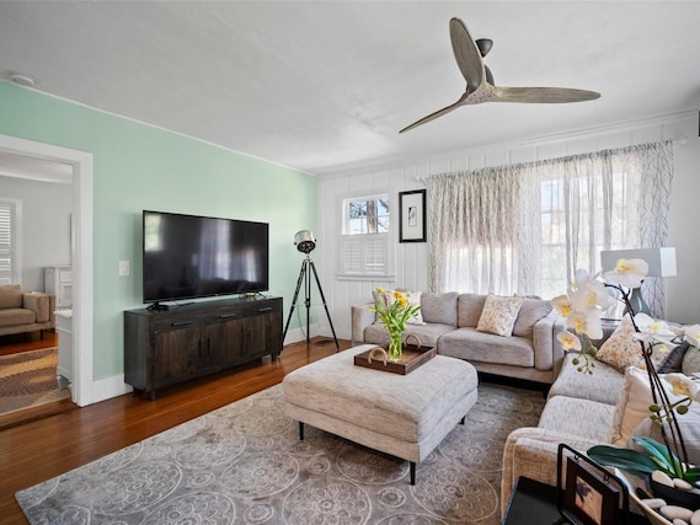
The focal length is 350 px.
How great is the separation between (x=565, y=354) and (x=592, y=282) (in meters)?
2.54

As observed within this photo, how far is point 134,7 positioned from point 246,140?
2126 mm

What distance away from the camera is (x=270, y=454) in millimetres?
2279

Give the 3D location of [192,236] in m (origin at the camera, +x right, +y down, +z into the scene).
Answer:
(-1.66, -0.27, 3.68)

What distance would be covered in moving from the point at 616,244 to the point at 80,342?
5.12 meters

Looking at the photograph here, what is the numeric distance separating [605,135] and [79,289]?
5249 mm

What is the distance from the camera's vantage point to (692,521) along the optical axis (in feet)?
2.17

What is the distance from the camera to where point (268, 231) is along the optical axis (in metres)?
4.70

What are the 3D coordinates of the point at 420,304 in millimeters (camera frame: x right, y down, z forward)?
(872, 516, 4299)

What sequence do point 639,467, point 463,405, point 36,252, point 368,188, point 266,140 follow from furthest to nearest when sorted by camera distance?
1. point 36,252
2. point 368,188
3. point 266,140
4. point 463,405
5. point 639,467

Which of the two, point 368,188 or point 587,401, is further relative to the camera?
point 368,188

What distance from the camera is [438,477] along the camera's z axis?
2.02 meters

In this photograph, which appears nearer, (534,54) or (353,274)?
(534,54)

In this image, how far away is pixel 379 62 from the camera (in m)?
2.37

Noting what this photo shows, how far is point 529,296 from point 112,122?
14.7ft

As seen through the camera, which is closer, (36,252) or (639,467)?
(639,467)

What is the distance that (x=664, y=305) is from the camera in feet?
10.8

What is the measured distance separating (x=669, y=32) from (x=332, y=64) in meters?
2.04

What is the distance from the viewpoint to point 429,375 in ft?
7.60

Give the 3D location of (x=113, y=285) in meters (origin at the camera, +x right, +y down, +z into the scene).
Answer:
(-2.21, 0.22, 3.27)

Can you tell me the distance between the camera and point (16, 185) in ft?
19.4

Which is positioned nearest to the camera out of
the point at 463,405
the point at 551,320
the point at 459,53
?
the point at 459,53

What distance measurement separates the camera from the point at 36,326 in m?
5.23
